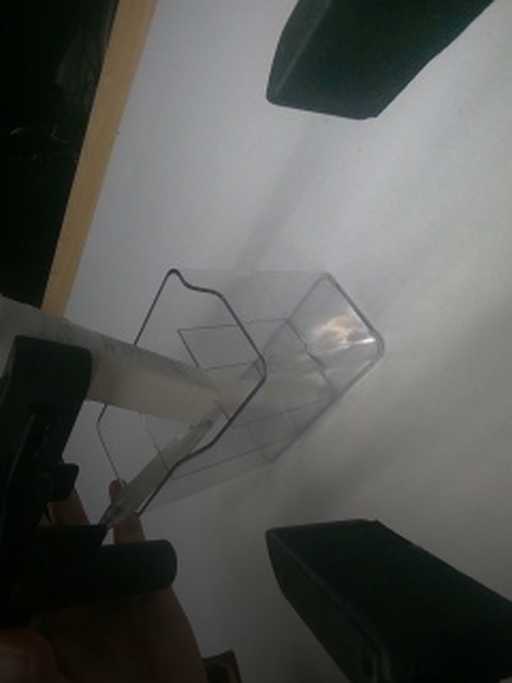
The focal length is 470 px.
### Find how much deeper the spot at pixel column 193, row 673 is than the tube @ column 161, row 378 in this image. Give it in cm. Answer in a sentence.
The spot at pixel column 193, row 673 is 5.2 cm farther back.

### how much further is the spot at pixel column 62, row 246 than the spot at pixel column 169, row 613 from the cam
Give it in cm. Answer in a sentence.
The spot at pixel column 62, row 246 sits 35.8 cm further back.

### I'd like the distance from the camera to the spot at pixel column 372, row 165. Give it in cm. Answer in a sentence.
That's 23.9 cm.

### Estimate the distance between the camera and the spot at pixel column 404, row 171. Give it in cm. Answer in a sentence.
It's roughly 22.7 cm from the lens.

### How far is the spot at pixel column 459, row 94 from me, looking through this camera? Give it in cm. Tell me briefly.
20.6 cm.

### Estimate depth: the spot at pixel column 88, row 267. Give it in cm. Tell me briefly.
Close to 49.7 cm.

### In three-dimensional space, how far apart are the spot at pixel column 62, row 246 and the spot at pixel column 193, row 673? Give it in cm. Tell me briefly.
51.1 cm

